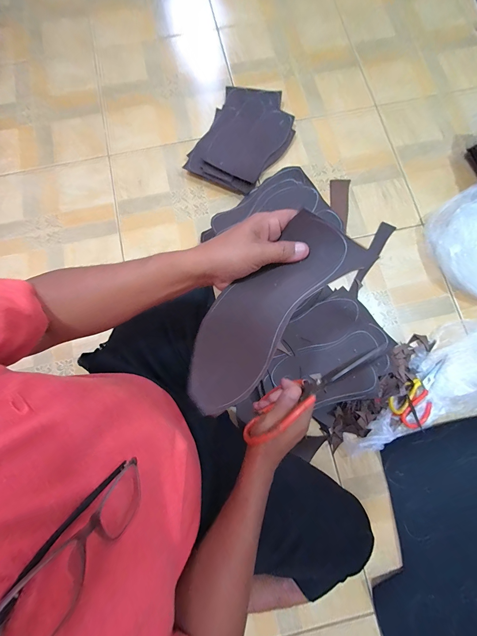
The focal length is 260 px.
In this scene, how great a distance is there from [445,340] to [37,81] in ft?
4.499

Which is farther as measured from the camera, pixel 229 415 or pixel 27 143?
pixel 27 143

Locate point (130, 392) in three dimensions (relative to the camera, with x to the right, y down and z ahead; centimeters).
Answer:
(-13.8, 9.5, 33.8)

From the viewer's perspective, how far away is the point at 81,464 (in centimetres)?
21.8

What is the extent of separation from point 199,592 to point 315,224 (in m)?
0.437

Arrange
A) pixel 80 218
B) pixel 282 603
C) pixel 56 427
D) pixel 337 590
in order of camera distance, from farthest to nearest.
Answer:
pixel 80 218 → pixel 337 590 → pixel 282 603 → pixel 56 427

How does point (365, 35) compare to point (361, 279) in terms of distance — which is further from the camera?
point (365, 35)

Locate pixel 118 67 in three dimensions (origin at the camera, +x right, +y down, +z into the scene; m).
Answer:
(-0.365, -0.760, 0.802)

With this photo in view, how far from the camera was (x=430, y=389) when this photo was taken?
614 millimetres

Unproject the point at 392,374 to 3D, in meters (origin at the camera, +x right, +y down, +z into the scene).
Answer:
(0.352, 0.130, 0.604)

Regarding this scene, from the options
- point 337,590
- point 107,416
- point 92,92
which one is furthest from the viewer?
point 92,92

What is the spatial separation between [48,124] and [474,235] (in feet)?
3.936

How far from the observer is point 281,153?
74.3cm

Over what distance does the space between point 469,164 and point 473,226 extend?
0.932 ft

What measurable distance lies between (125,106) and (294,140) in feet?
1.676

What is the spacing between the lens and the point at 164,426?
0.351m

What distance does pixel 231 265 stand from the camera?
0.290 m

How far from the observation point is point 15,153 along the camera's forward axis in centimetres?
75.2

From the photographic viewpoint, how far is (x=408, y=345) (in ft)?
2.114

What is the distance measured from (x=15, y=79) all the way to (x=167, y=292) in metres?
1.019

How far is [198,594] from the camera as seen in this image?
0.989 feet

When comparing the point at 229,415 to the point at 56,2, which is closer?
the point at 229,415

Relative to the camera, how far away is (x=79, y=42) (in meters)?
0.820
